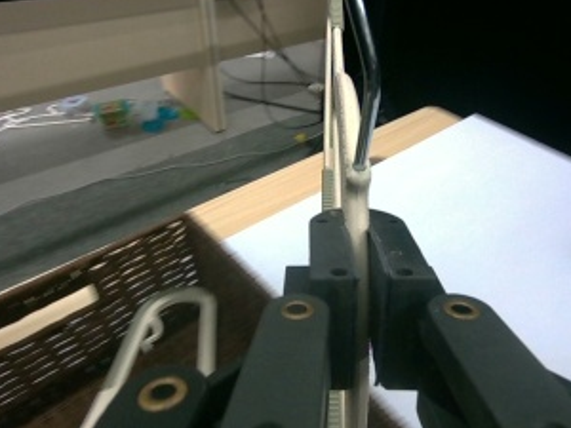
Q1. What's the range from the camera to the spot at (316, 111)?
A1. 6.7 feet

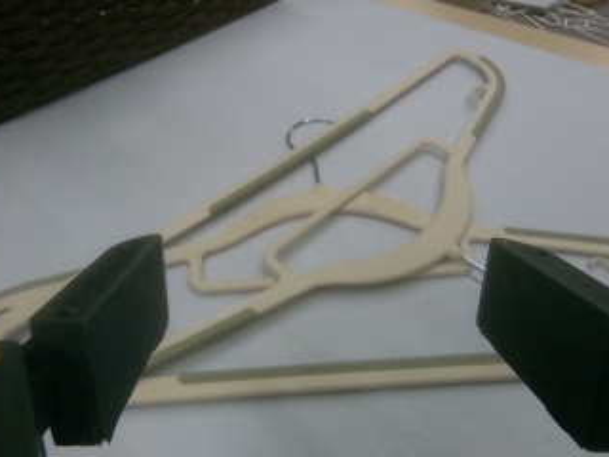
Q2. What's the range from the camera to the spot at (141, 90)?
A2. 1.2 feet

